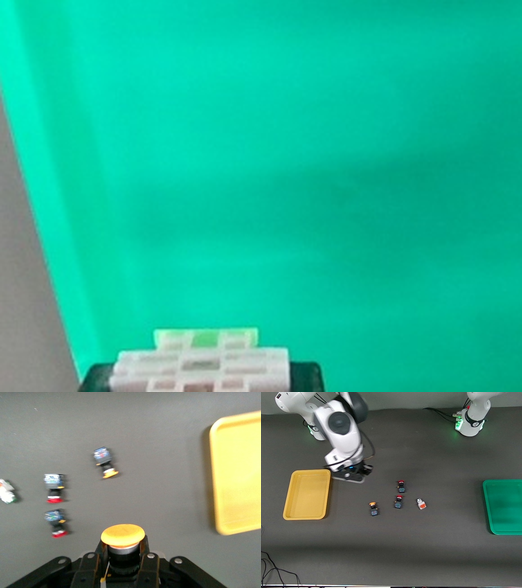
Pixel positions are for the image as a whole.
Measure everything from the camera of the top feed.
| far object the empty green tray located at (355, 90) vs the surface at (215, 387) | empty green tray located at (355, 90) |
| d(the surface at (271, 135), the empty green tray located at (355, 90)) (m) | 0.042 |
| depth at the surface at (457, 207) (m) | 0.318 |
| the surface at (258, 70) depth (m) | 0.294 |
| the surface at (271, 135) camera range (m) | 0.307 |
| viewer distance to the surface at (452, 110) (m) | 0.298 |
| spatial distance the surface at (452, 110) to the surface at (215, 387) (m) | 0.203 |
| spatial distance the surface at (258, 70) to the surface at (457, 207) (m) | 0.110 |
